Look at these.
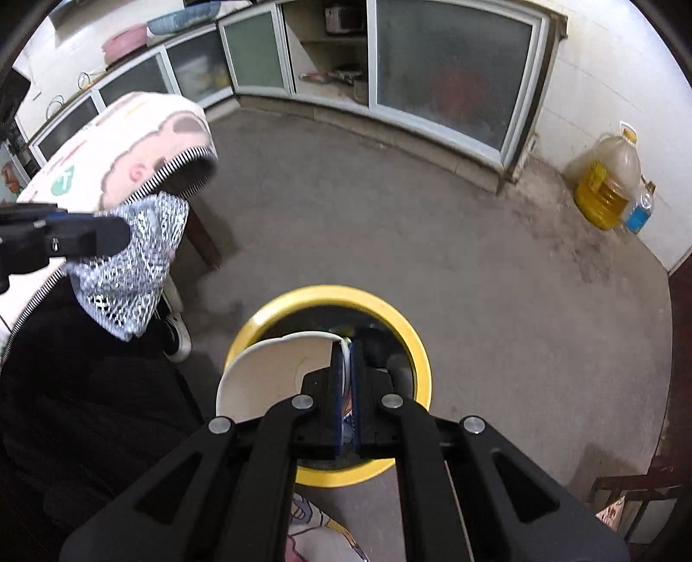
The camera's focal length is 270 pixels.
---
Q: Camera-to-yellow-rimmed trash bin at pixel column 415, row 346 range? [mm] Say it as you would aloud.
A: Three hundred thirty-four millimetres
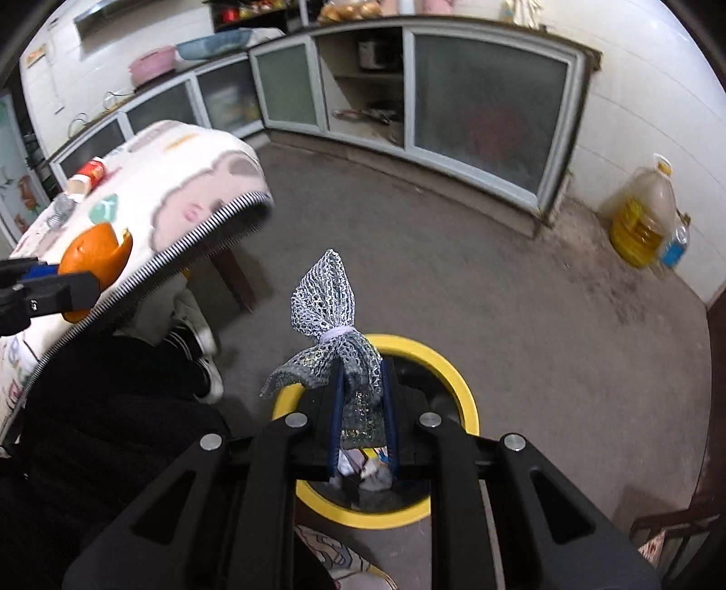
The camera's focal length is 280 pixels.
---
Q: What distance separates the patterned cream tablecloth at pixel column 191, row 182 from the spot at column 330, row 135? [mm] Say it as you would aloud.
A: One thousand two hundred seventeen millimetres
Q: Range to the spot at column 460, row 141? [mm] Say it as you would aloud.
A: Eight hundred seventy-two millimetres
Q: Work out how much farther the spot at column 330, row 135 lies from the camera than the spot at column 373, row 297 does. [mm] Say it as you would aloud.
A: Four hundred eighty-two millimetres
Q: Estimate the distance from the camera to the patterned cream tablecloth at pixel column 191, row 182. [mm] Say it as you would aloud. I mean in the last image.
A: Two hundred seventy-eight millimetres
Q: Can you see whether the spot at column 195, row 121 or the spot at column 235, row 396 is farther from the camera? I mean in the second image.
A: The spot at column 195, row 121
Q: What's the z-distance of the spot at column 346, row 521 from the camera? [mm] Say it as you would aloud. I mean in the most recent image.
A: Two hundred fifty-three millimetres
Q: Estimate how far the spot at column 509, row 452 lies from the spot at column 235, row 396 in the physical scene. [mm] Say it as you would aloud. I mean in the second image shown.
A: Seven hundred fifteen millimetres
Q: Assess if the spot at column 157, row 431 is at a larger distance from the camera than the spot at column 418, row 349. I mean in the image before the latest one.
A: Nope
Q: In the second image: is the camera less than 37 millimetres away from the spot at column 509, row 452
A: Nope
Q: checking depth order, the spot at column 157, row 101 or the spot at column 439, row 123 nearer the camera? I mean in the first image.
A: The spot at column 157, row 101
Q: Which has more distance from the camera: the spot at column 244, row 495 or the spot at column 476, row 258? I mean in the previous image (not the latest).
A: The spot at column 476, row 258
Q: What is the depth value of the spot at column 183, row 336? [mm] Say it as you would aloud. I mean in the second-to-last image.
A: Five hundred ninety-six millimetres
